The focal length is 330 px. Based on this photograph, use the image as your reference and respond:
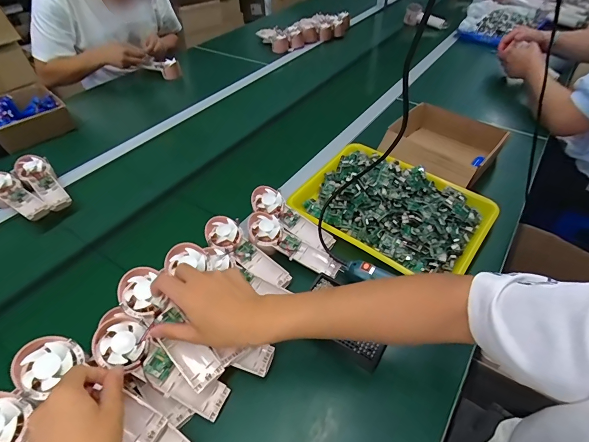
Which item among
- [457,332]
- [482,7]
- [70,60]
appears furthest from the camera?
[482,7]

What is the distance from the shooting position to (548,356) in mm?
266

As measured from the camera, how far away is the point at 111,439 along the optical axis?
12.08 inches

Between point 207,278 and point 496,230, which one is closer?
point 207,278

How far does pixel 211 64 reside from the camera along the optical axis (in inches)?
60.77

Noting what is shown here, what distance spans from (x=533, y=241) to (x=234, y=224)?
895 millimetres

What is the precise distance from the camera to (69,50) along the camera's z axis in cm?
106.9

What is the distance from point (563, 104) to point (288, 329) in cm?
86.1

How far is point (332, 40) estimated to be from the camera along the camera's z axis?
1.285 meters

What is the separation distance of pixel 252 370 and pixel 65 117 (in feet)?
2.804

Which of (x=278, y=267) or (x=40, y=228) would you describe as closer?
(x=278, y=267)

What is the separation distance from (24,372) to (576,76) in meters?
1.519

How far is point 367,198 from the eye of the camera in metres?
0.610

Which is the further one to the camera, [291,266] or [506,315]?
[291,266]

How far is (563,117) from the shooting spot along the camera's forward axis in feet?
2.672

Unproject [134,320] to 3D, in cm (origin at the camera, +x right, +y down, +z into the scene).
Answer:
(-20.4, 12.7, 42.3)

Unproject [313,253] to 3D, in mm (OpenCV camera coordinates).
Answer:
(33, 56, 576)

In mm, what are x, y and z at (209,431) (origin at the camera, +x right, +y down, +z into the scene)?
(-103, 256, 404)

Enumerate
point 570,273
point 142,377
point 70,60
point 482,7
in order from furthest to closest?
point 482,7 > point 70,60 > point 570,273 > point 142,377

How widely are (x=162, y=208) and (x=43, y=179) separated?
264mm

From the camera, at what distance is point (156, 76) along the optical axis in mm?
1196

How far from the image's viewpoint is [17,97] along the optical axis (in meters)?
0.910

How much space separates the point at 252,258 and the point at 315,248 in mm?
110
